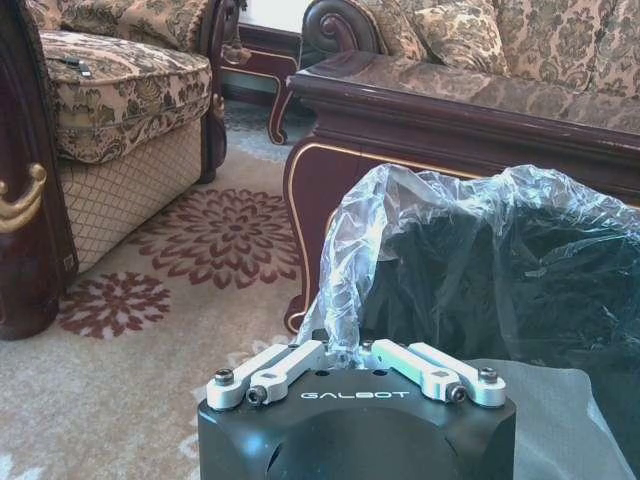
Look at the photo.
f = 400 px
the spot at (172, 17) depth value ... 1037 mm
